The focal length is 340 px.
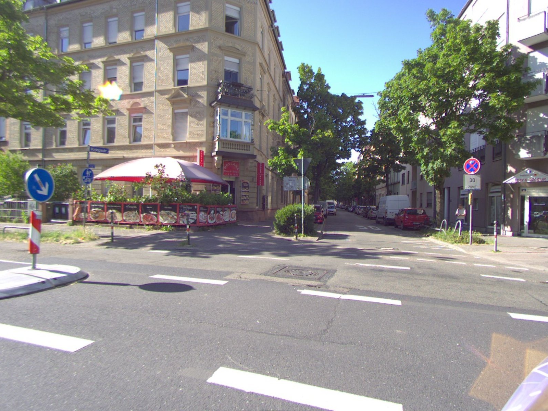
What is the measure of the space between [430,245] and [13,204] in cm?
2230

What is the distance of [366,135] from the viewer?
113 feet

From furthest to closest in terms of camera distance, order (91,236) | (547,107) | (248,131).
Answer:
(248,131), (547,107), (91,236)

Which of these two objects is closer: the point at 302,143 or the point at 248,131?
the point at 302,143

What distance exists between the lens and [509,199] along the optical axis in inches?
722

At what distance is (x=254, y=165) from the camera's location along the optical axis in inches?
937

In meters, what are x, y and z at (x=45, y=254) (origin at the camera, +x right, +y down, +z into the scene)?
(-6.05, 1.24, 8.95)

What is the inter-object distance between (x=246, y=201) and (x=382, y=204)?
43.9 feet

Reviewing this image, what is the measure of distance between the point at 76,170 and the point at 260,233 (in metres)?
18.1

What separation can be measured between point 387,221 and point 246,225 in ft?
45.5

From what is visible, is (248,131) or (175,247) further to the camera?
(248,131)

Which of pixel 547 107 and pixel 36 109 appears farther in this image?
pixel 547 107

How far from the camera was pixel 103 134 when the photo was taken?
25.1m

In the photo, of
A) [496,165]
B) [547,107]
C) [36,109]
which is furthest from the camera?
[496,165]

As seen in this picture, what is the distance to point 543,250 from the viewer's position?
37.5 feet

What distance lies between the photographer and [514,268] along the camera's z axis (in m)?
8.47

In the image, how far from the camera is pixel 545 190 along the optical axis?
16954 millimetres

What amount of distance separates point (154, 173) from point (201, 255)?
906 centimetres

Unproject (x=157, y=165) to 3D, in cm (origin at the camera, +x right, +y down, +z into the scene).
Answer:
(-567, -186, 1648)

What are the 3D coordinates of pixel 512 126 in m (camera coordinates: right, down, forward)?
(10.82, -3.44, 15.48)

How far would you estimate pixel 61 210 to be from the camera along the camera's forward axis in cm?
2108

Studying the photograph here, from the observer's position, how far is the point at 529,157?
17.4m

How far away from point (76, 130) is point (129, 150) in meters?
5.33
